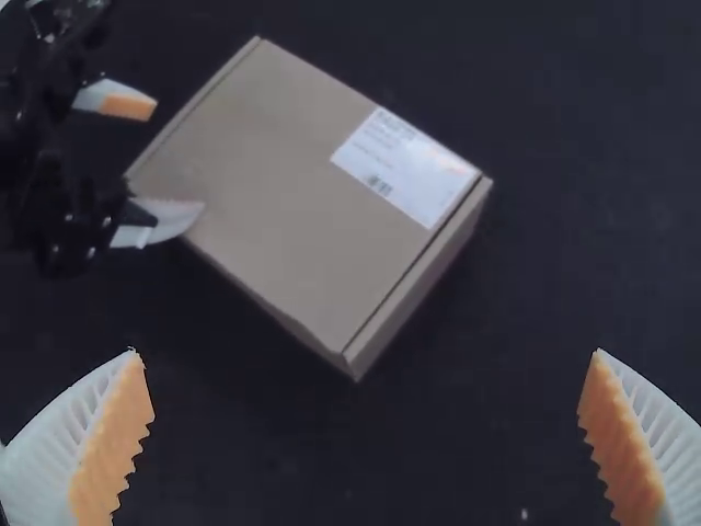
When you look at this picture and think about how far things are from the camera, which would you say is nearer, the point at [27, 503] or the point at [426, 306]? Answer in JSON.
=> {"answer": "point at [27, 503]"}
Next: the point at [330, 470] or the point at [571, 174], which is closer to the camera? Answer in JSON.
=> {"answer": "point at [330, 470]"}
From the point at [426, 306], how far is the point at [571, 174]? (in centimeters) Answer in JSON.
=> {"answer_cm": 15.1}
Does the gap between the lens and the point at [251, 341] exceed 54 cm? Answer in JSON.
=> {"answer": false}
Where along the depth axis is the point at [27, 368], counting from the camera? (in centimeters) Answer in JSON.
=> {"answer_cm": 39.1}
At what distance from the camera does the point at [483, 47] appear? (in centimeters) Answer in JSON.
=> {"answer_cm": 45.9}
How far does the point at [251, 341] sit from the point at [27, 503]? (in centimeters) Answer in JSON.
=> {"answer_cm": 30.7}
